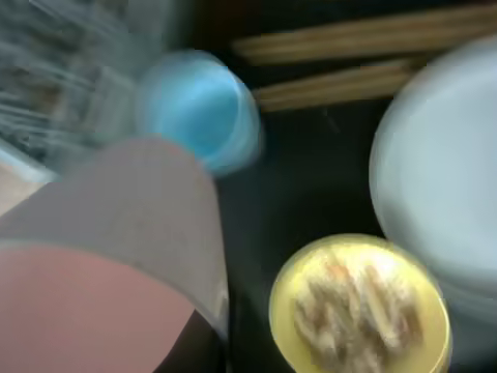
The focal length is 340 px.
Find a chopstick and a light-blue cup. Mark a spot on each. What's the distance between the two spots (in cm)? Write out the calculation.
Chopstick: at (433, 30), depth ≈ 26.4 cm
Light-blue cup: at (197, 109), depth ≈ 26.7 cm
Offset across the image ≈ 19.7 cm
Depth offset = 26.7 − 26.4 = 0.3 cm
Distance = √(offset across the image² + depth offset²) = √(19.7² + 0.3²) = 19.7 cm
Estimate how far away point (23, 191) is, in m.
0.39
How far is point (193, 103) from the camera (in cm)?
26.3
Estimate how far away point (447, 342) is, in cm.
22.3
